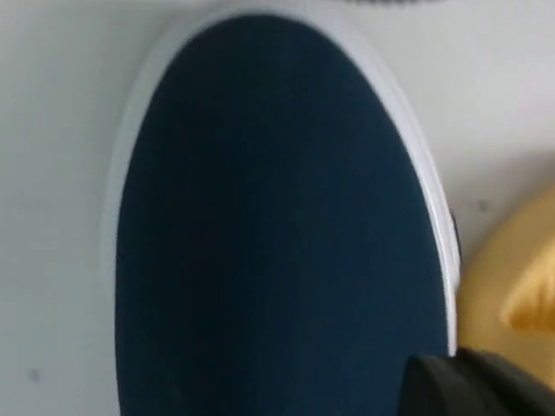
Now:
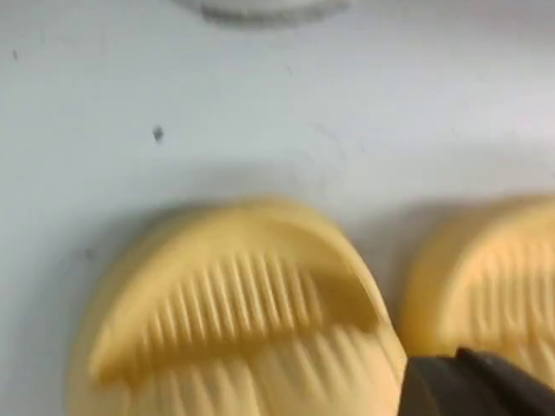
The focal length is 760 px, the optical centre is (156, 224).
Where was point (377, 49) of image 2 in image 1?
out of view
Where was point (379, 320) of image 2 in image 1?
out of view
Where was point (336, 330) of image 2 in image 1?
out of view
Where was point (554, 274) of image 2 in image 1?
out of view
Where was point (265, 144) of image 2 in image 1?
out of view
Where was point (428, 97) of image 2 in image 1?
out of view
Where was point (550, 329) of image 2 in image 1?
out of view
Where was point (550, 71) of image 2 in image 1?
out of view
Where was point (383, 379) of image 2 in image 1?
out of view
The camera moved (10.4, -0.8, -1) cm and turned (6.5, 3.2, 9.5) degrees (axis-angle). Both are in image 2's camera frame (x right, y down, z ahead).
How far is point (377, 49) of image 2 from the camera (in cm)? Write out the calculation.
Match in image 1: out of view, so can't triangulate
Depth by eye ≈ 25.3 cm
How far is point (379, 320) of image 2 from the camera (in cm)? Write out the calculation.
Match in image 1: out of view, so can't triangulate
Depth by eye ≈ 22.2 cm
